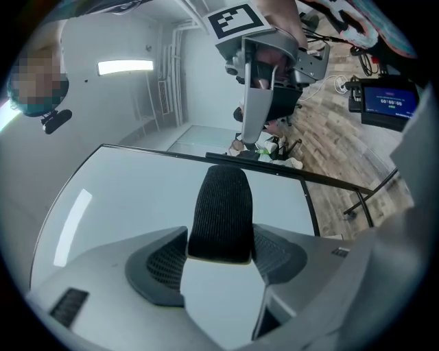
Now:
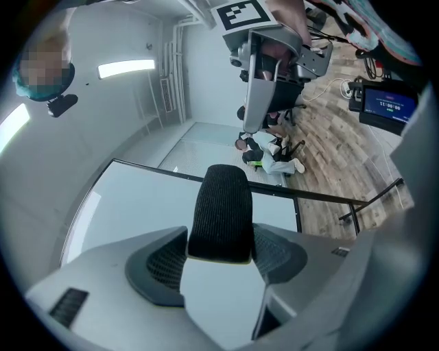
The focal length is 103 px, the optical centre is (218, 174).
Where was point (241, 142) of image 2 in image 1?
[237, 142]
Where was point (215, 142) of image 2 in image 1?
[211, 144]
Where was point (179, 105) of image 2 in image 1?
[176, 107]
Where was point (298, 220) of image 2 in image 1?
[309, 202]
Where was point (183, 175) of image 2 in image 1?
[172, 154]
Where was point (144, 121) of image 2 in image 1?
[140, 122]
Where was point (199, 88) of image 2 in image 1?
[196, 91]
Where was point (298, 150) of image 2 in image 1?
[295, 149]
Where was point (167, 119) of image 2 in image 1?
[164, 121]
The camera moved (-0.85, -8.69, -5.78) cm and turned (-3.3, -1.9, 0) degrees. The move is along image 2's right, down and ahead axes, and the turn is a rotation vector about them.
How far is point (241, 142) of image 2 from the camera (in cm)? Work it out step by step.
Same point in image 1: (237, 142)
Lens distortion: small
Corrected for the turn = (237, 142) rotated by (3.3, 1.9, 0) degrees = (241, 135)
Shift in y = 135 - 142 = -7 px, too small to triangulate
Estimated depth: about 181.7 cm
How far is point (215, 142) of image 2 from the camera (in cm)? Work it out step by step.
Same point in image 1: (211, 144)
Lens distortion: small
Corrected for the turn = (211, 144) rotated by (3.3, 1.9, 0) degrees = (214, 138)
Shift in y = 138 - 142 = -4 px, too small to triangulate
Estimated depth: about 236.5 cm
